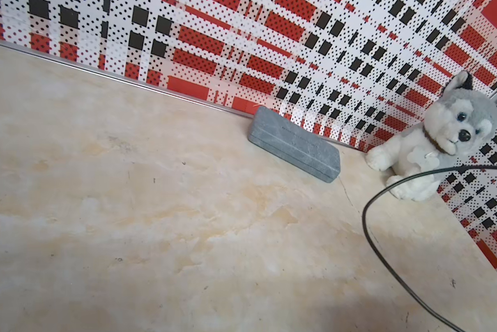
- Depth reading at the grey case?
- 43.9 centimetres, roughly.
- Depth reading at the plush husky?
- 47.7 centimetres, roughly.
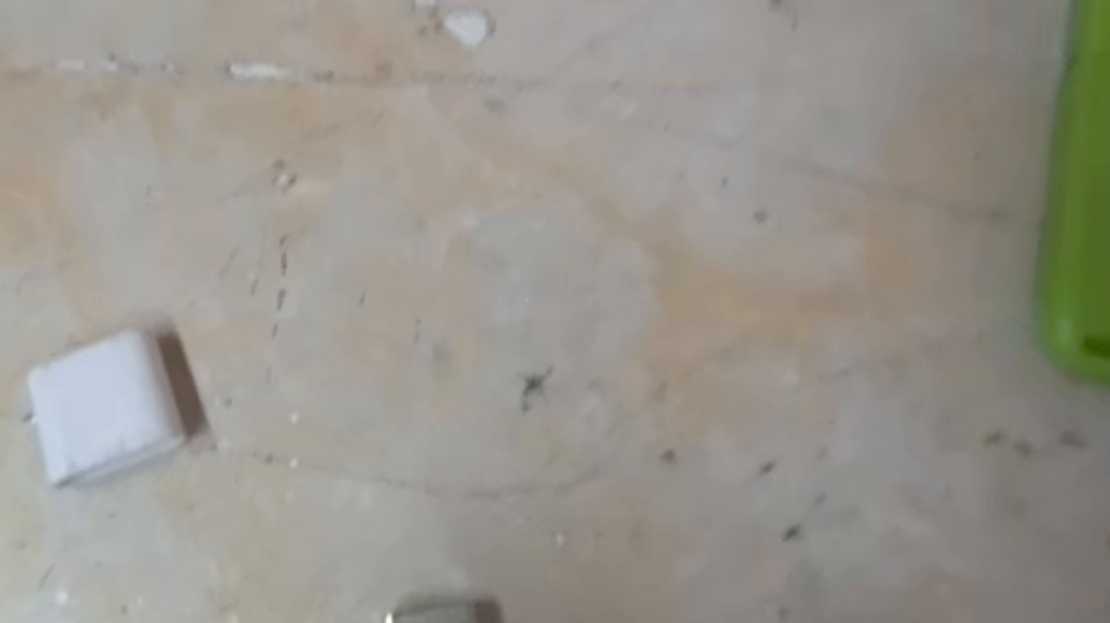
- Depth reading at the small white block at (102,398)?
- 15.6 centimetres, roughly.
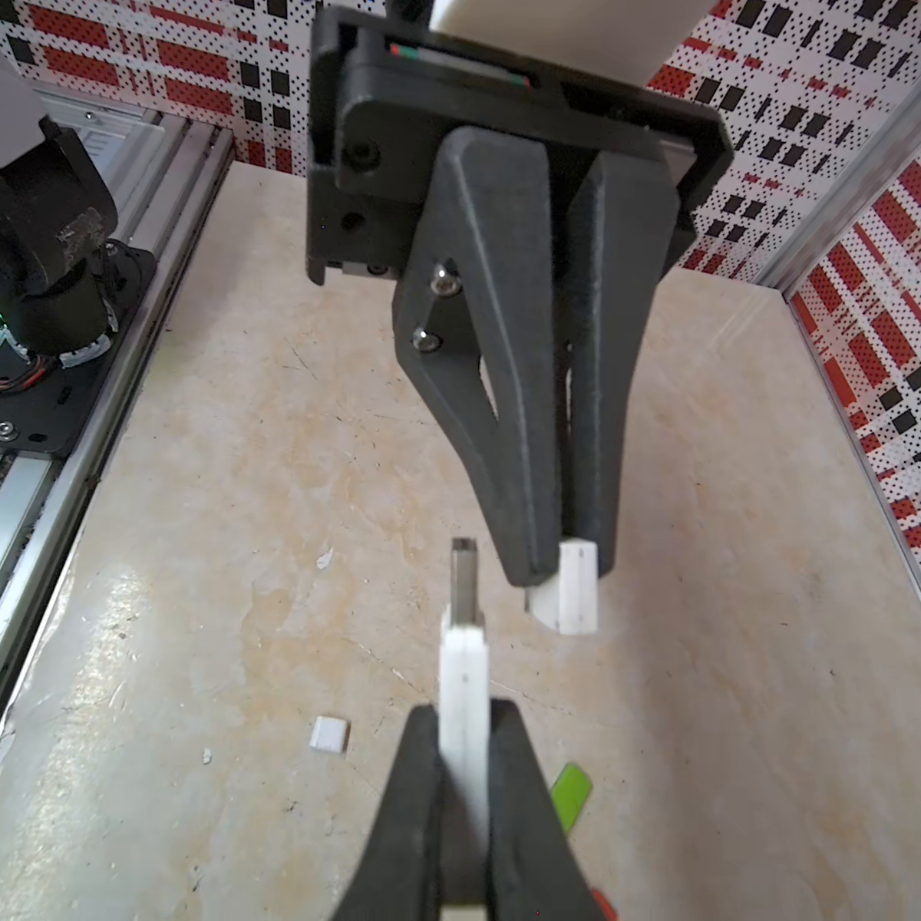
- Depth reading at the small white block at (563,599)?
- 9.7 centimetres, roughly.
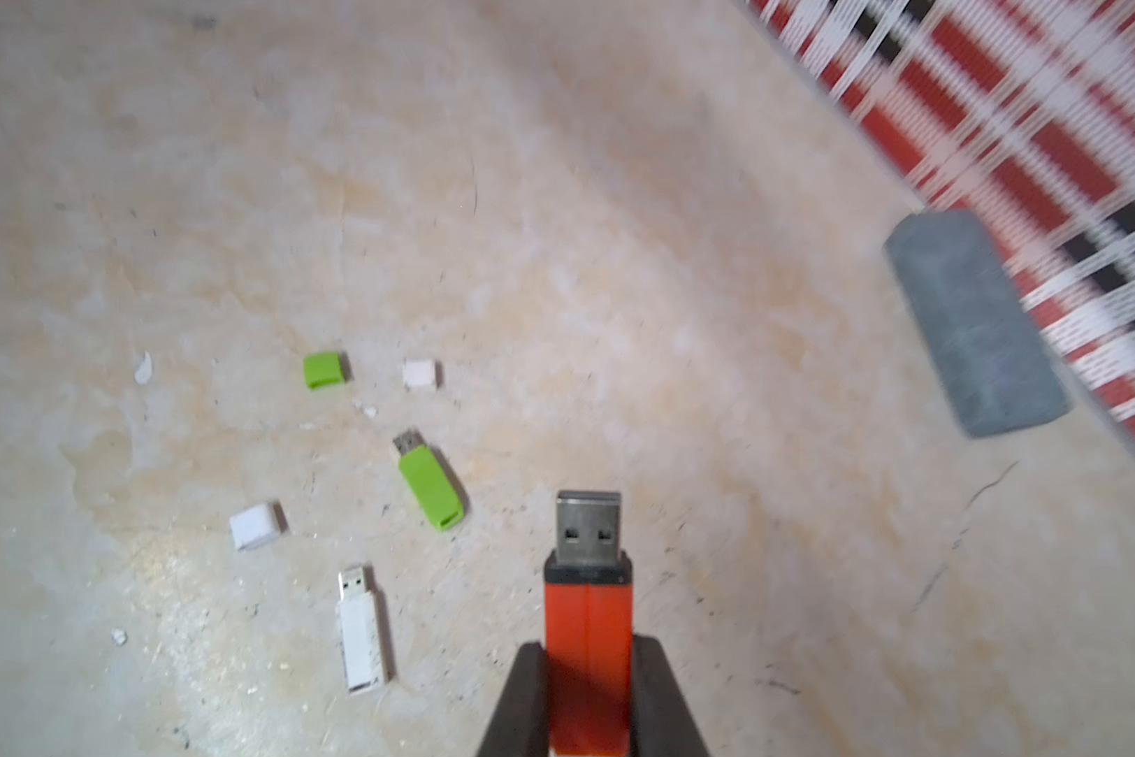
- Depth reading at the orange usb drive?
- 8.8 centimetres, roughly.
